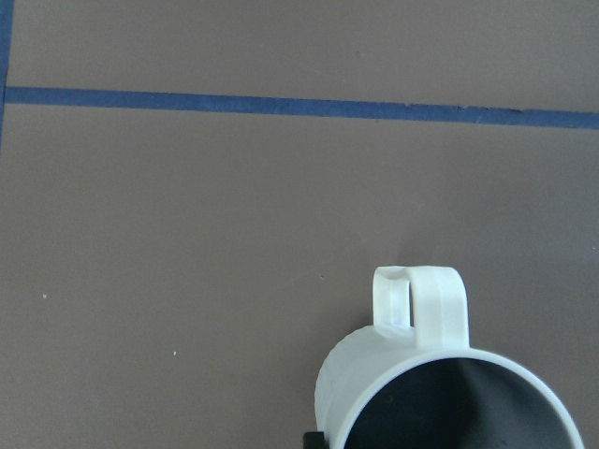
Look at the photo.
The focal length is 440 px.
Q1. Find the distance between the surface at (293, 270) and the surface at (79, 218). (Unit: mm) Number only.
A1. 124

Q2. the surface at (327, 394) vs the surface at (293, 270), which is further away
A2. surface at (293, 270)

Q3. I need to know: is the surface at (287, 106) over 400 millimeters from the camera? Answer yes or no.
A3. No.

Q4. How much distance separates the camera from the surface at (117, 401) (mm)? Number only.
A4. 240

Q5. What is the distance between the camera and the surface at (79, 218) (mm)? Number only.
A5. 245

